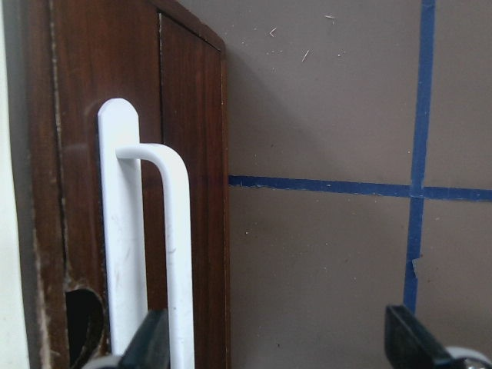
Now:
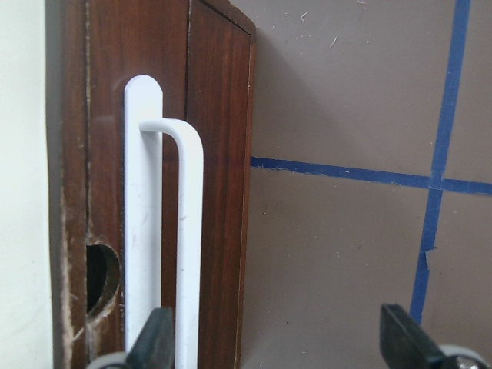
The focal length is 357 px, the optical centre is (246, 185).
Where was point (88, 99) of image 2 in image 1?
[58, 128]
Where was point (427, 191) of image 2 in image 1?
[408, 200]
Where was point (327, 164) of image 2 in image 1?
[307, 179]
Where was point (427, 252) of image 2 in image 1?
[413, 261]
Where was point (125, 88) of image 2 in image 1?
[99, 113]
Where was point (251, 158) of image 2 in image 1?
[229, 177]
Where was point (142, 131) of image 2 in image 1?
[119, 158]
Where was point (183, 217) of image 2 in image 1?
[172, 251]
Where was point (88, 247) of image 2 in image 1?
[67, 293]
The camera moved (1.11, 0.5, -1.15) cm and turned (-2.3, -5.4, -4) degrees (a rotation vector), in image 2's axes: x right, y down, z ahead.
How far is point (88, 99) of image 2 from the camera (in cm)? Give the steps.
In image 1: (58, 128)
Lens distortion: small
Without the rotation = (58, 128) rotated by (2.3, 5.4, 4) degrees = (102, 105)
Shift in x = 102 − 88 = 14 px
Pixels from centre = 102 − 246 = -144 px
Depth = (focal length × move right − pixels from centre × move ahead) / shift = (357 × 1.11 − (-144) × (-1.15)) / 14 = (396.27 − 165.6) / 14 = 230.67 / 14 = 16.5 cm
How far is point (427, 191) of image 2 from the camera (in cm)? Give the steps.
In image 1: (408, 200)
Lens distortion: small
Without the rotation = (408, 200) rotated by (2.3, 5.4, 4) degrees = (449, 199)
Shift in x = 449 − 427 = 22 px
Pixels from centre = 449 − 246 = 203 px
Depth = (focal length × move right − pixels from centre × move ahead) / shift = (357 × 1.11 − 203 × (-1.15)) / 22 = (396.27 − (-233.45)) / 22 = 629.72 / 22 = 28.6 cm
